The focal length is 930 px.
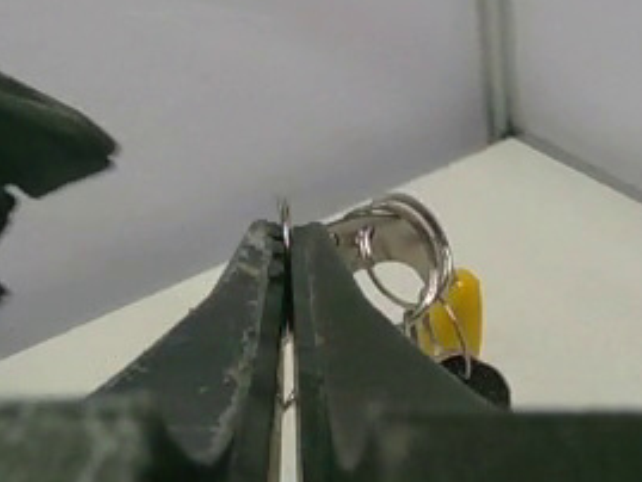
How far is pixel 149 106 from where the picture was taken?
86.4 centimetres

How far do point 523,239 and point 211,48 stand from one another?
0.34 meters

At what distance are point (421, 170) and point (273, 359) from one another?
0.98 metres

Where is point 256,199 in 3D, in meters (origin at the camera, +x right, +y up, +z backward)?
(-0.067, 0.045, -0.973)

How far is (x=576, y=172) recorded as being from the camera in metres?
0.96

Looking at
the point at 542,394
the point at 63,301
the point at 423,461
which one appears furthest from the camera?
the point at 63,301

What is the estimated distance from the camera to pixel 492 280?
82.7 cm

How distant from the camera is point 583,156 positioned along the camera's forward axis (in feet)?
3.23

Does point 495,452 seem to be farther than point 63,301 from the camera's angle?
No

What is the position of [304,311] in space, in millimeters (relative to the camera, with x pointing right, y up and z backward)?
(-2, -8, -106)

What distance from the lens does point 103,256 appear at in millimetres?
912

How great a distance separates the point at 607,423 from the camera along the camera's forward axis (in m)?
0.04

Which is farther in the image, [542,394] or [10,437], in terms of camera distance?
[542,394]

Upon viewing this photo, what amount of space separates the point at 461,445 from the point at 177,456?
0.01 meters

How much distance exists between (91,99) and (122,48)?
0.05 metres

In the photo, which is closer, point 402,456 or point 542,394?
point 402,456

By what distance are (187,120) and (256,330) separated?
0.81 meters

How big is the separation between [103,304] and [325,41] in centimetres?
34.5

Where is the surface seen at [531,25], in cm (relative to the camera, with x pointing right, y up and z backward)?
(22.4, 23.0, -97.4)

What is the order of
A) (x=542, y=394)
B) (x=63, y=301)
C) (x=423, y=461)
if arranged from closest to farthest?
(x=423, y=461) < (x=542, y=394) < (x=63, y=301)

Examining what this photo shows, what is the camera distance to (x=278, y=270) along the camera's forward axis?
12.2 centimetres

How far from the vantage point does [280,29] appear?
0.90m

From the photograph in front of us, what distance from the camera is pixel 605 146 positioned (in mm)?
951
